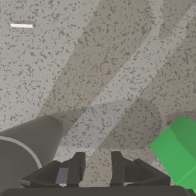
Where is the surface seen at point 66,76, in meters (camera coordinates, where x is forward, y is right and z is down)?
(0.231, -0.046, -0.032)

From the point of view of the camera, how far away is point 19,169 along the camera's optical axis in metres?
0.187

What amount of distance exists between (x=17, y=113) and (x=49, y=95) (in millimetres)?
57

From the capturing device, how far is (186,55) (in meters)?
0.220

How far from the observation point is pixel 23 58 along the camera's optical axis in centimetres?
22.9

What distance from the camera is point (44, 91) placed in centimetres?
23.5

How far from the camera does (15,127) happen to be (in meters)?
0.158

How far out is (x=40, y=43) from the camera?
0.741ft

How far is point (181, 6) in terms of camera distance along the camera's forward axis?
0.212m

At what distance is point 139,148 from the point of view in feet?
0.795

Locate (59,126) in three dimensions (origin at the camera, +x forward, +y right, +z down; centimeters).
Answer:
(22.7, -5.6, 4.2)

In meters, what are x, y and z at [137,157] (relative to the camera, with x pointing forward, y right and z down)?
(0.245, 0.065, 0.098)

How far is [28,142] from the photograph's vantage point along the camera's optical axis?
136 millimetres
